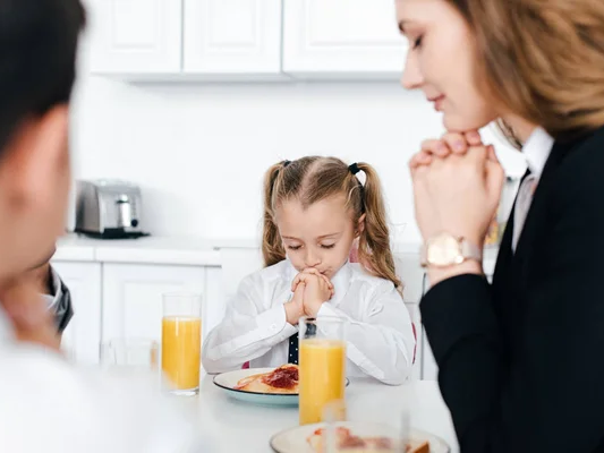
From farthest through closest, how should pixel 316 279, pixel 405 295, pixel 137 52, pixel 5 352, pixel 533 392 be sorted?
pixel 137 52, pixel 405 295, pixel 316 279, pixel 533 392, pixel 5 352

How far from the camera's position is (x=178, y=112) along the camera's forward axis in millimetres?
3518

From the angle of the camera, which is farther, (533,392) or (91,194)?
(91,194)

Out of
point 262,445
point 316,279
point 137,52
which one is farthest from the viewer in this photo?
point 137,52

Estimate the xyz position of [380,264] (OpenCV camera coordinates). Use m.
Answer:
(0.21, 0.10, 2.22)

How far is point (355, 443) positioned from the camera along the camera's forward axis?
93 centimetres

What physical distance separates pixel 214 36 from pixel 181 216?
2.65ft

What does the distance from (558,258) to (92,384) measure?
56cm

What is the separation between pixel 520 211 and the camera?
1163 millimetres

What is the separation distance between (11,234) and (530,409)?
57 cm

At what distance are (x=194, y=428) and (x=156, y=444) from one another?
1.5 inches

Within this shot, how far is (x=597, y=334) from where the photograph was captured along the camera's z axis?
841mm

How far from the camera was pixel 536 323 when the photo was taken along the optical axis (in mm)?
875

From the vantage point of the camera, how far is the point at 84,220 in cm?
329

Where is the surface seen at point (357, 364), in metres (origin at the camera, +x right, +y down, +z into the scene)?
(0.12, 0.29, 1.73)

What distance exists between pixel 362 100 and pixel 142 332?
4.16 feet

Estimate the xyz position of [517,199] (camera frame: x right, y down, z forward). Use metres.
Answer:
(0.31, -0.04, 1.18)

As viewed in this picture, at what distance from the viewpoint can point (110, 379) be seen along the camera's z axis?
50 cm

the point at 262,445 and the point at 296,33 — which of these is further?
the point at 296,33

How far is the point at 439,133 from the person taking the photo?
130 inches

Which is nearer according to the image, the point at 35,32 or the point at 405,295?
the point at 35,32

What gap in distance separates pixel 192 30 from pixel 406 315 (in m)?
1.59

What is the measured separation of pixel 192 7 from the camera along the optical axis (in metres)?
3.11
